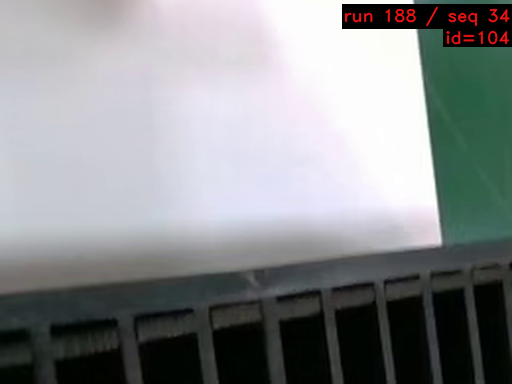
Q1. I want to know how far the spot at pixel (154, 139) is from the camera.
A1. That's 508 millimetres.

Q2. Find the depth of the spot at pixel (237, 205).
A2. Its depth is about 537 millimetres.

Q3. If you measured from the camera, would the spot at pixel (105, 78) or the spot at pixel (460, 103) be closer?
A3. The spot at pixel (105, 78), it seems.

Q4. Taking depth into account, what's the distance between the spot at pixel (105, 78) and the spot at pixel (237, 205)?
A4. Straight line: 121 millimetres.

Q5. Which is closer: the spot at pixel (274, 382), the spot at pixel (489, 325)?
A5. The spot at pixel (274, 382), by the look of it.

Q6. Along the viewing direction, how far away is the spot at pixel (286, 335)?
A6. That's 416 millimetres.

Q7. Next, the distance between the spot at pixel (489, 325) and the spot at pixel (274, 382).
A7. My estimate is 183 millimetres.

